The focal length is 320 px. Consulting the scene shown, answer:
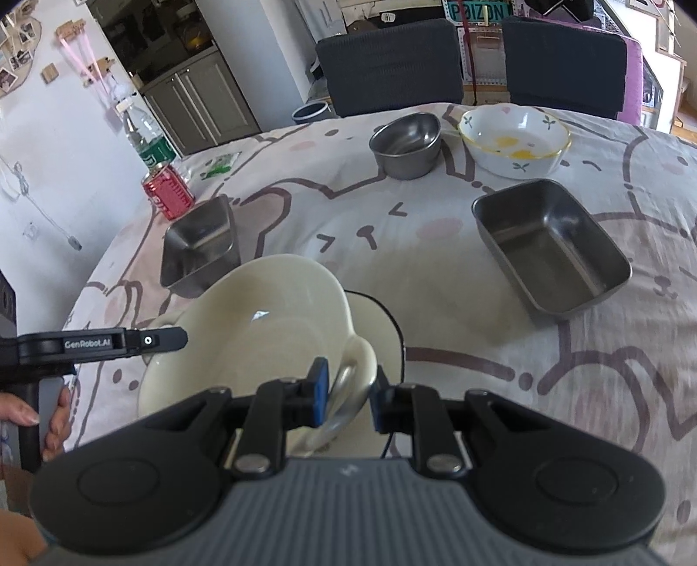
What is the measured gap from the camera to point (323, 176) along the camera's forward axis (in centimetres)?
42.7

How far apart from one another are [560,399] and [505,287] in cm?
10.9

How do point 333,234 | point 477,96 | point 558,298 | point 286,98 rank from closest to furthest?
point 558,298 → point 333,234 → point 477,96 → point 286,98

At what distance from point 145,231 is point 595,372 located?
67.9 centimetres

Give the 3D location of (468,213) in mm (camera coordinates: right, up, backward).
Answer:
(129, 88, -320)

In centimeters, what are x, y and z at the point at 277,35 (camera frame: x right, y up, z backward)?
(-43.8, 164.1, -151.0)

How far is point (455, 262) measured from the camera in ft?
0.95

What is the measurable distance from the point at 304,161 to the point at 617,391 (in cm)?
48.9

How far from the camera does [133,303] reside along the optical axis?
0.40 metres

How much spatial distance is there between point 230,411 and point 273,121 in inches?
96.67

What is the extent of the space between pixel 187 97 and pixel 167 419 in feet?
9.11

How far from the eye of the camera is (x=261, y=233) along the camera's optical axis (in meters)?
0.40

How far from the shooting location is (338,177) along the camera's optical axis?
41.6cm

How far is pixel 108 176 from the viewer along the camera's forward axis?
851 millimetres

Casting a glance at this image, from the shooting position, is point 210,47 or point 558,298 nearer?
point 558,298

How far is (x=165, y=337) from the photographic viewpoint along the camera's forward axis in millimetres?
186

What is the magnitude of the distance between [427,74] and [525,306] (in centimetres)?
78.2

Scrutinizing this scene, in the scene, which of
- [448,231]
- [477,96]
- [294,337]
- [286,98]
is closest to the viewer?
[294,337]

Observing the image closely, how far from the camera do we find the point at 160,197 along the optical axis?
1.488ft

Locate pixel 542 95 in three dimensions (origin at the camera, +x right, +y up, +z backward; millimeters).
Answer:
(580, 596, -694)

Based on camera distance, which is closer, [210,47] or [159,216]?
[159,216]

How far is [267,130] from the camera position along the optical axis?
7.125 ft

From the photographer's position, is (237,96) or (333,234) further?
(237,96)
